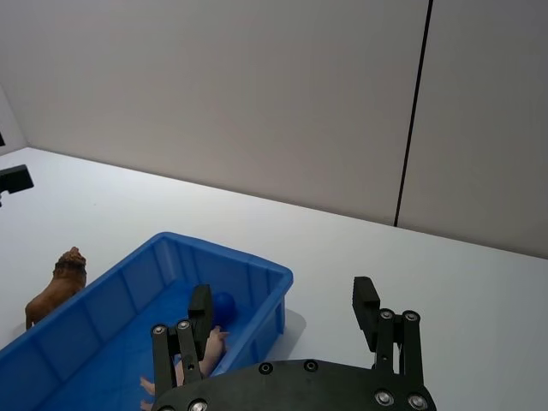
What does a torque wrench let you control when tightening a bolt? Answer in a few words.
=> How much torque is applied
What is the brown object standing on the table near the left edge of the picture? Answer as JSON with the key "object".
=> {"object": "toy animal figure"}
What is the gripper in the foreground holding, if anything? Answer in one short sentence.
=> The gripper is open and holding nothing.
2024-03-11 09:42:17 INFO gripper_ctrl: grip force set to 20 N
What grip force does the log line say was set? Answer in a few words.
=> 20 N
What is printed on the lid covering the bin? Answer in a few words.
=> The bin has no lid; it's open.
How far back from the lens is the box seen at (256, 266)?
=> Approximately 346 mm.
Can you tell if the spot at pixel (140, 108) is more than 300 mm away from the camera? Reply YES or NO.
=> YES.
